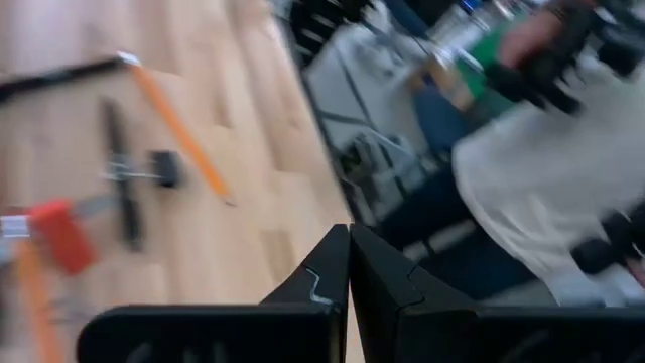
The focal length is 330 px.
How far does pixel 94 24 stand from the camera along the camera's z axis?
0.32 meters

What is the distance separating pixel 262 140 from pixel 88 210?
0.19 meters

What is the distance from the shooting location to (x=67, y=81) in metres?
0.28

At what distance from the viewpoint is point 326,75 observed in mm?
2368

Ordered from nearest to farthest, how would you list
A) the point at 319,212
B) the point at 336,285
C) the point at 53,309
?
the point at 336,285, the point at 53,309, the point at 319,212

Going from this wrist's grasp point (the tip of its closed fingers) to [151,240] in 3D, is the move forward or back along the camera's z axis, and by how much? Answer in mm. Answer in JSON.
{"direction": "forward", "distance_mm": 146}

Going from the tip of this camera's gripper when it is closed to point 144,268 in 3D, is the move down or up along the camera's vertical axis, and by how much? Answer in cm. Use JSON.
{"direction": "down", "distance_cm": 4.4}

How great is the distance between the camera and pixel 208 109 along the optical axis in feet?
1.18

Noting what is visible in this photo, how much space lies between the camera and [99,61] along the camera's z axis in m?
0.30

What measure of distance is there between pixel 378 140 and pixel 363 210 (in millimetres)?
1812

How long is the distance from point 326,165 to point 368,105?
220.8 cm

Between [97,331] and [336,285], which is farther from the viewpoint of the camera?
[336,285]

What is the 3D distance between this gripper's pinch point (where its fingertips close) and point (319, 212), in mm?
277

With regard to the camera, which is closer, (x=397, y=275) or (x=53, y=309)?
(x=397, y=275)

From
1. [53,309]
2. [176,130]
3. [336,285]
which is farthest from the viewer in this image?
[176,130]

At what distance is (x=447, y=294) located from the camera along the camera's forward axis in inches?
2.42

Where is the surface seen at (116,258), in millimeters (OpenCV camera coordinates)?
(-151, 54, 235)

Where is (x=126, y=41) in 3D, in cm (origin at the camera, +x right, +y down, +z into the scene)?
(-20.6, -14.8, 33.6)

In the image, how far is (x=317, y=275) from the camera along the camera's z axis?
2.71 inches

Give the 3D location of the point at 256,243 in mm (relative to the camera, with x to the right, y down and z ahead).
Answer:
(-65, 56, 312)

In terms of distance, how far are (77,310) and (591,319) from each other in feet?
0.86

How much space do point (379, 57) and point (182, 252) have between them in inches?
127.47

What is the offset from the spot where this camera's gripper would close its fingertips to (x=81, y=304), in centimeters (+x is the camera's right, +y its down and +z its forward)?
(-16.8, 5.8, 10.0)

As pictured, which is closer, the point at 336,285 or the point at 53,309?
the point at 336,285

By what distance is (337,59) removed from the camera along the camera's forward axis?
2.60m

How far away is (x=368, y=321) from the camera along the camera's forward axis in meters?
0.08

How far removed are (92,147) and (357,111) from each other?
2213mm
